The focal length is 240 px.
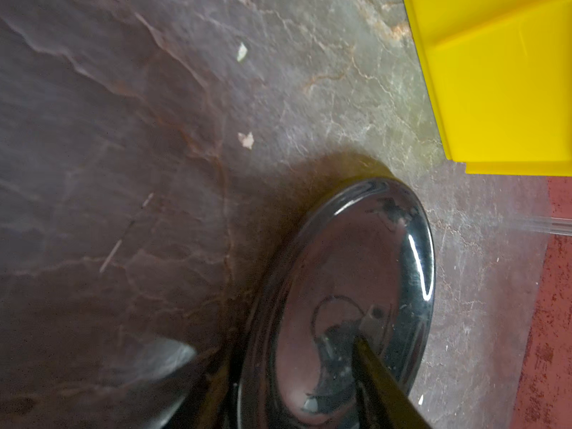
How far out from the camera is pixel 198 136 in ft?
0.274

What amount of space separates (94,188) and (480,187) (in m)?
0.332

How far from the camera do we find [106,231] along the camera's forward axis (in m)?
0.071

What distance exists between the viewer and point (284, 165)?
10.5 centimetres

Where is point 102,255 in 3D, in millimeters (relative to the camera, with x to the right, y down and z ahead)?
(-52, 11, 71)

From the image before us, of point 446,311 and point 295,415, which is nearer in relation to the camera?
point 295,415

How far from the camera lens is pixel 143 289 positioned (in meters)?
0.078

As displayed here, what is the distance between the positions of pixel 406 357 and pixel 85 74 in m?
0.200

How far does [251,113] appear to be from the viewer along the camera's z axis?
9.4 cm

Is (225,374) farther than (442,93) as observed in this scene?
No

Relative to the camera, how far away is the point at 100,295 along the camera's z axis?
7.2 centimetres

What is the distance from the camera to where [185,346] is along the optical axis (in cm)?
8.7

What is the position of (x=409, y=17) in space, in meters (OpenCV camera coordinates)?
(0.077, -0.116, 0.148)

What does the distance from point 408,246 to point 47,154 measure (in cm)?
15.9

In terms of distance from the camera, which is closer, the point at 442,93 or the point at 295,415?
the point at 295,415

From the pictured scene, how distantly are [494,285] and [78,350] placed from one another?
1.500ft

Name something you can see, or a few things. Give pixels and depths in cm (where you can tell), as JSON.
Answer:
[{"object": "glossy black plate", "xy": [356, 278]}, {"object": "yellow plastic bin", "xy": [512, 93], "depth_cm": 14.0}]

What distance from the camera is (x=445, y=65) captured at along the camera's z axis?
0.151 m
